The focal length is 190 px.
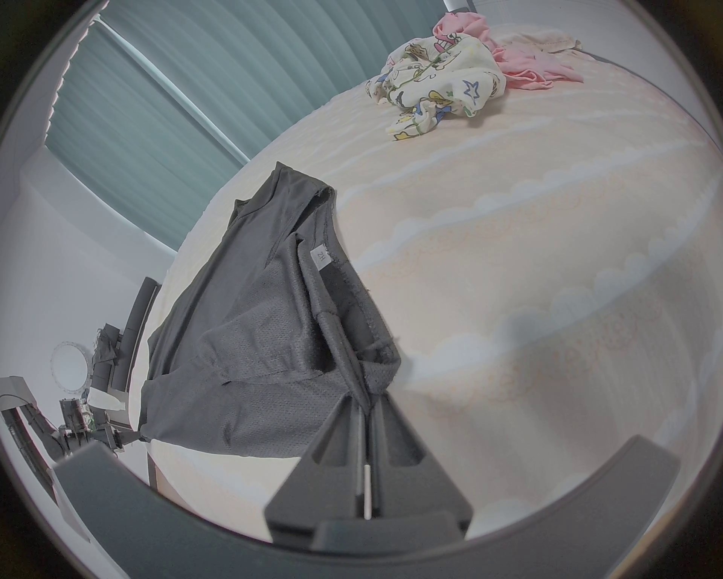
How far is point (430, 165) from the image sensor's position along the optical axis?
0.143 metres

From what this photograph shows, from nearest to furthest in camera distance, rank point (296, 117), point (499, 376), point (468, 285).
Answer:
1. point (499, 376)
2. point (468, 285)
3. point (296, 117)

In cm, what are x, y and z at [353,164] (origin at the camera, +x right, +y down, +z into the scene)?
(-0.9, -14.7, 20.4)

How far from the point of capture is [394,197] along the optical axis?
143mm

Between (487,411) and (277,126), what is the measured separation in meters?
1.714

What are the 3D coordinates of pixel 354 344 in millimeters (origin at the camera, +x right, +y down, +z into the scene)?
(-3, 28, 97)

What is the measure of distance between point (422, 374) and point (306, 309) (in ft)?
0.223

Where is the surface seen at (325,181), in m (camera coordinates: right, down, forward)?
(-0.042, -0.130, 0.213)

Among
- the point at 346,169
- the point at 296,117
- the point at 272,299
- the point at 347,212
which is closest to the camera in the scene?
the point at 272,299

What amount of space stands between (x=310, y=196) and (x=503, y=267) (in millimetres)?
181

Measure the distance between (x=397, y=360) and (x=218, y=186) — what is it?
6.722 ft

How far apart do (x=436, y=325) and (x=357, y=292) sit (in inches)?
1.88

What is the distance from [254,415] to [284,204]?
215mm

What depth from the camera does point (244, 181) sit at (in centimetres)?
59.6

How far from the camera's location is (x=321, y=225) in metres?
0.163

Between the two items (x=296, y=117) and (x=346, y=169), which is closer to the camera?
(x=346, y=169)

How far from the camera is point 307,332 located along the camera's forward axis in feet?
0.323

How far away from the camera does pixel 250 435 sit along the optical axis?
0.325ft

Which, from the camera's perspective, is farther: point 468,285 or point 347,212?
point 347,212

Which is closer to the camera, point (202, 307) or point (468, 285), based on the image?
point (468, 285)

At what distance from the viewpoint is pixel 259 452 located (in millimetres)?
94

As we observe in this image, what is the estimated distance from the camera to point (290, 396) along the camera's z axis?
3.92 inches

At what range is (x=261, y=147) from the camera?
1.182m
